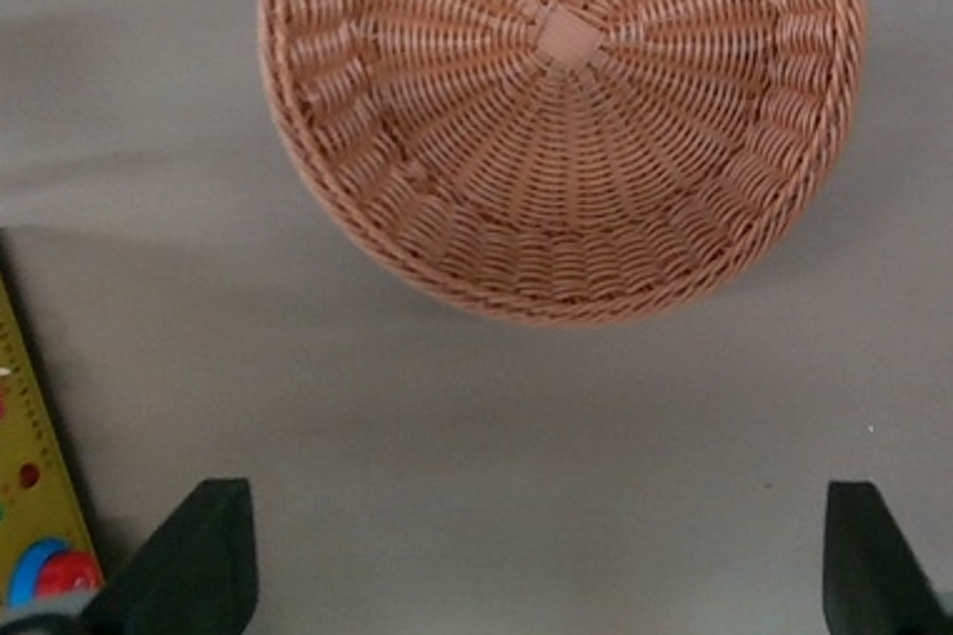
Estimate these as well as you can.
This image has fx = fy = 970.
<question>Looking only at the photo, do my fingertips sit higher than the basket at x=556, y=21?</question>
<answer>no</answer>
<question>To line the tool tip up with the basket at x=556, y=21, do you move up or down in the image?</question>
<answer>up</answer>
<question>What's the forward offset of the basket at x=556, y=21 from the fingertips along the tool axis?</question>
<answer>361 mm</answer>
